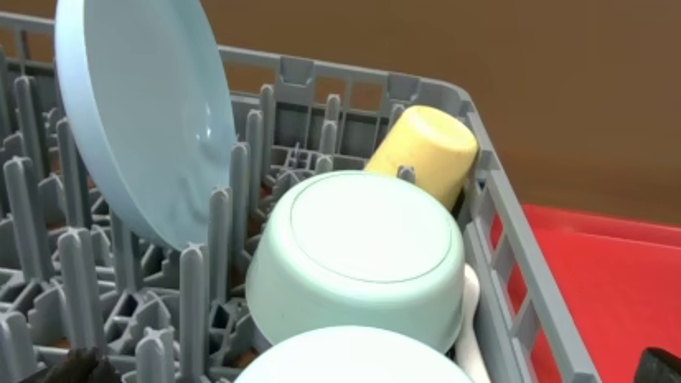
**Need to know the nearer one: point column 609, row 258 or point column 469, row 330.**
point column 469, row 330

**How far does point column 192, row 96 sit from point column 66, row 238 in inches? Roughly is fine.**
6 inches

**Roughly how far is point column 241, row 17 from point column 673, row 116 in the actual scene in inches? Roughly is fine.**
20 inches

**Quick one: depth of point column 673, row 116 in inches? Roughly is fine.**
24 inches

**Which is nearer to the camera, would you say: point column 241, row 17 or point column 66, row 238?**
point column 66, row 238

**How far into the scene is point column 58, row 327, counting from the camera in inches? Roughly is fine.**
12 inches

**From where this photo was taken, how far away is point column 192, row 96 in inches? Roughly is fine.**
15 inches

